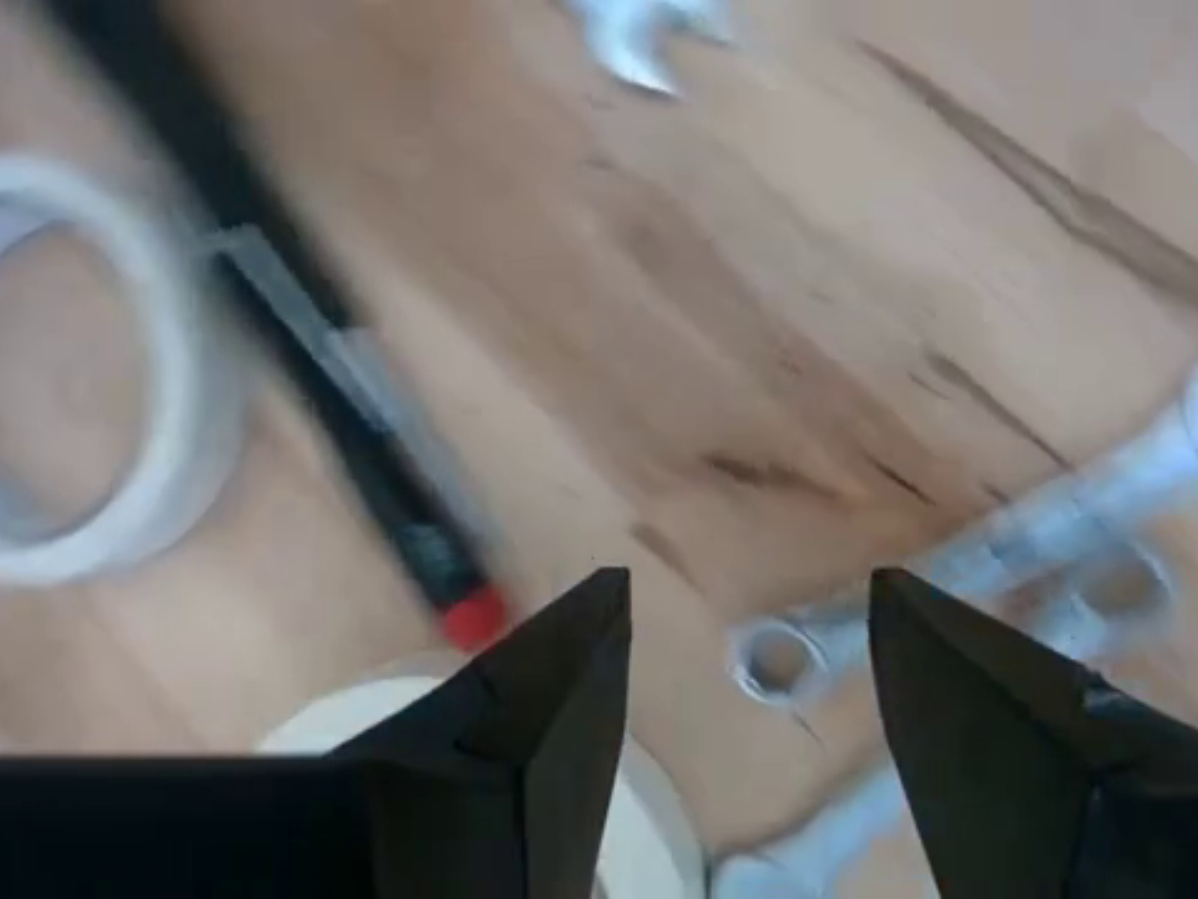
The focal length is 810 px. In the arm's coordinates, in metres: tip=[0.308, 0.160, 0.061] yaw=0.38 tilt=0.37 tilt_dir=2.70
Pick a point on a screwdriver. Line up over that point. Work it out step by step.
Screwdriver: pixel (348, 398)
Spot straight below the gripper: (802, 511)
Gap right in the picture ≈ -0.102 m
Gap up in the picture ≈ 0.023 m
Picture right, in the arm's axes = (cos(yaw), sin(yaw)) = (cos(0.38), sin(0.38)) = (0.929, 0.371)
Picture up, in the arm's axes = (-sin(yaw), cos(yaw)) = (-0.371, 0.929)
Move = gap right * picture right + gap up * picture up = -0.102 * (0.929, 0.371) + 0.023 * (-0.371, 0.929) = (-0.103, -0.016) m
Target = tip + move = (0.308, 0.160) + (-0.103, -0.016) = (0.205, 0.144) m
Length of the move = sqrt((-0.103)^2 + (-0.016)^2) = 0.104 m
Lined up before the move (within 0.02 m)? 0.104 >= 0.02, so no
